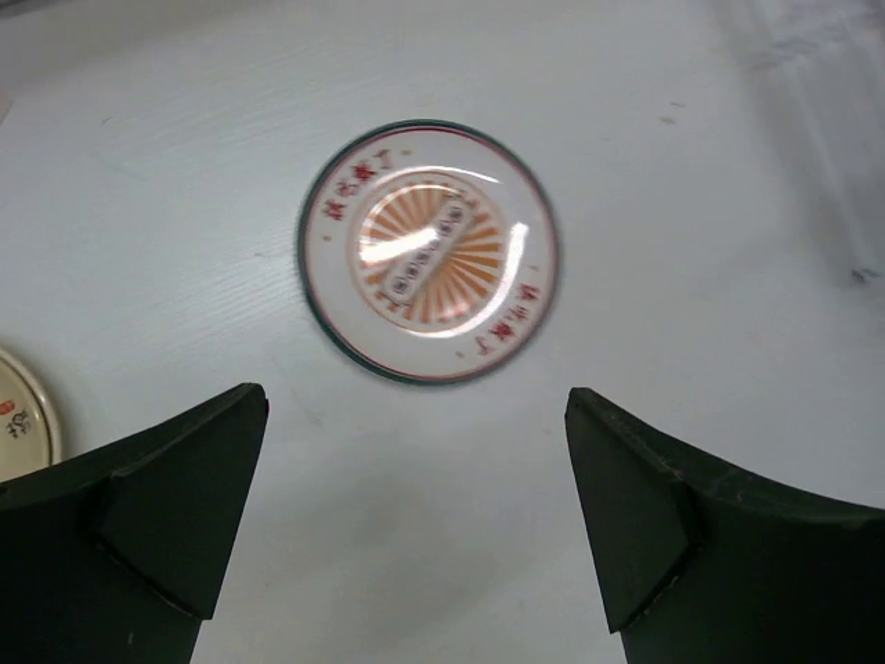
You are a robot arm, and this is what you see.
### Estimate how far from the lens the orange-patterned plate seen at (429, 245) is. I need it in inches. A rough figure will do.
Approx. 15 in.

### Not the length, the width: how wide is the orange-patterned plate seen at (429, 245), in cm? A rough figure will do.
Approx. 18 cm.

